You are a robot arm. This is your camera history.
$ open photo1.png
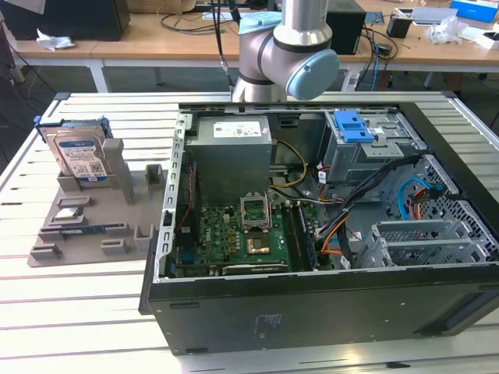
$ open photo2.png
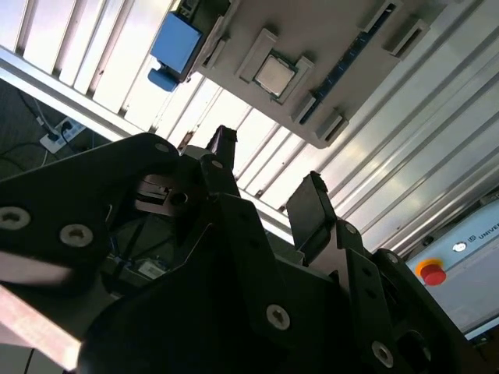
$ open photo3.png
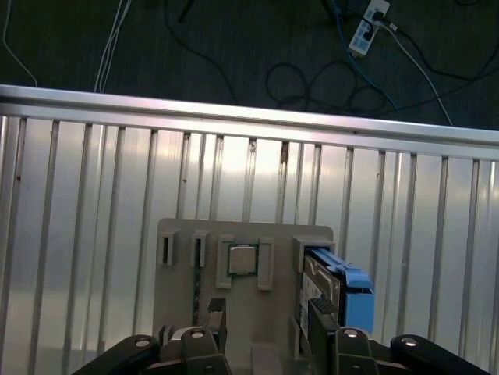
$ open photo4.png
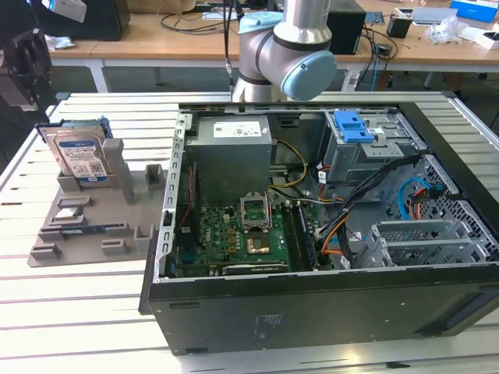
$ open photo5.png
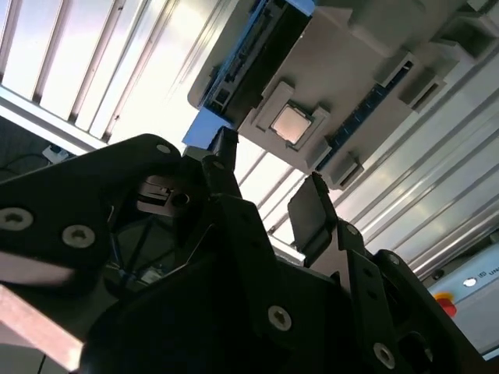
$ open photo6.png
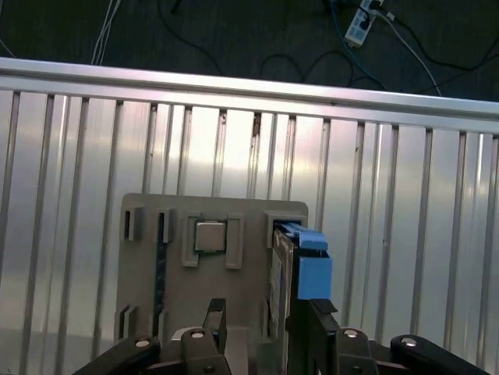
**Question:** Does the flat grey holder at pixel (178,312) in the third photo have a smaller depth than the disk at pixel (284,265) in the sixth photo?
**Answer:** no

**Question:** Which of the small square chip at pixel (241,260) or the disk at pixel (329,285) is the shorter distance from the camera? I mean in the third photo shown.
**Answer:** the disk

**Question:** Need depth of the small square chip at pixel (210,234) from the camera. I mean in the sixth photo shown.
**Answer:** 13.1 inches

